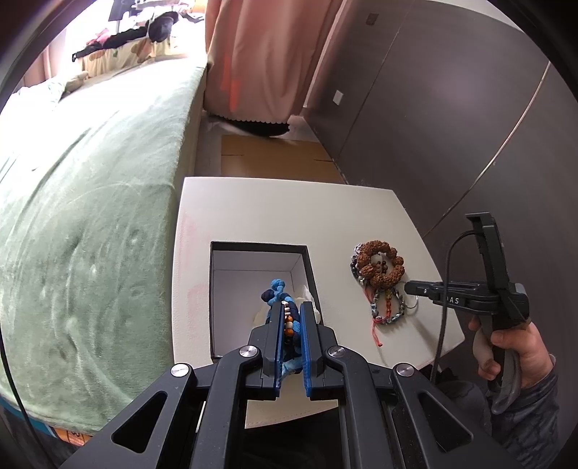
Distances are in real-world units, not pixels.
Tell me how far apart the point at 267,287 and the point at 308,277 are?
0.060 m

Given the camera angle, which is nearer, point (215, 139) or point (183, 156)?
point (183, 156)

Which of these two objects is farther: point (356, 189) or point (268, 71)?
point (268, 71)

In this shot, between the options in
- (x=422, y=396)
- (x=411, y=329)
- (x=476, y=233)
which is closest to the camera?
(x=422, y=396)

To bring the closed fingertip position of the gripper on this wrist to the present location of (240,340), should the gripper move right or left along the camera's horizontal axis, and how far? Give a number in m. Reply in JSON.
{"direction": "left", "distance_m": 0.053}

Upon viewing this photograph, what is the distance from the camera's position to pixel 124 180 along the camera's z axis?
29.4 cm

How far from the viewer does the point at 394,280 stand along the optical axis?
0.972 feet

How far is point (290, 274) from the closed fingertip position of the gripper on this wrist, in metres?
0.152

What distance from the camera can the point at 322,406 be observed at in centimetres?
19.7

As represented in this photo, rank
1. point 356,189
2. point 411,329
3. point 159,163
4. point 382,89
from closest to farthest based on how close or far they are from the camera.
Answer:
1. point 411,329
2. point 159,163
3. point 356,189
4. point 382,89

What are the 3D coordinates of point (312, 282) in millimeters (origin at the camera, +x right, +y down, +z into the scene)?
(22, 33, 226)

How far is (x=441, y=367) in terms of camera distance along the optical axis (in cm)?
62.0

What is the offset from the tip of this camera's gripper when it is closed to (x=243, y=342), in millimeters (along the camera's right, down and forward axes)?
(-50, 64, 90)

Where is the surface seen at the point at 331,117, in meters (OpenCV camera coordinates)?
(0.266, -0.881, 1.256)

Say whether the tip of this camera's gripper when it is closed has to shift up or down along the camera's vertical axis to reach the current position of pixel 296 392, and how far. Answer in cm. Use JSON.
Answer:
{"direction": "down", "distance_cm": 11.6}

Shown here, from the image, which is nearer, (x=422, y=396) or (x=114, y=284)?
(x=422, y=396)

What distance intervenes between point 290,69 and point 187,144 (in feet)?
3.232

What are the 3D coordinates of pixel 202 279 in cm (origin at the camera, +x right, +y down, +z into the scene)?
(-10.5, 3.4, 24.9)

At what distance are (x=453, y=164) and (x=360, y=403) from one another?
82.1cm

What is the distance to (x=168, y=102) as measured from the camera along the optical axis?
0.499m

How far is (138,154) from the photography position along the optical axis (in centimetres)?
34.0

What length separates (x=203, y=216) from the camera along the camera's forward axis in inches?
11.75

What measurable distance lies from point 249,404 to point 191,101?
0.789 meters

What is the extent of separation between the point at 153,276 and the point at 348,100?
1.332 metres

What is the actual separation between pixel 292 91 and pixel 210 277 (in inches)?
52.99

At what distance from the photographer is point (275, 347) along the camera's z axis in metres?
0.078

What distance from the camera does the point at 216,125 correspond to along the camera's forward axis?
1260 millimetres
